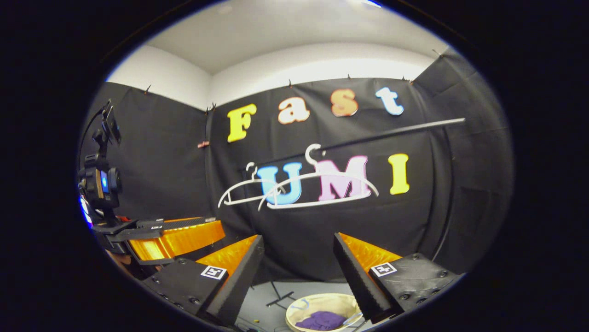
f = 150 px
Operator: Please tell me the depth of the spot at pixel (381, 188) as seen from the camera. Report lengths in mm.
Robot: 799 mm
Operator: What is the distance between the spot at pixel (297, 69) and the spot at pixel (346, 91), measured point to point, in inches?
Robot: 33.6 in
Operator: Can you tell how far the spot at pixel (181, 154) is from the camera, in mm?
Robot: 886 mm
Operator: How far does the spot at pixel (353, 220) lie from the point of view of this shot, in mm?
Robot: 837 mm
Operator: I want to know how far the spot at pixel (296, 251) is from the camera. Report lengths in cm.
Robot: 91.2 cm
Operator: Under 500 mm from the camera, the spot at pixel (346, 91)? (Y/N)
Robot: N
